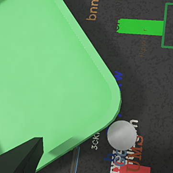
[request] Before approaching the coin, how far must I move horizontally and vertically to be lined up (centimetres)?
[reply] Adjust 0.5 centimetres right and 0.2 centimetres up.
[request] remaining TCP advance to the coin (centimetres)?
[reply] The coin: 0.9 centimetres.
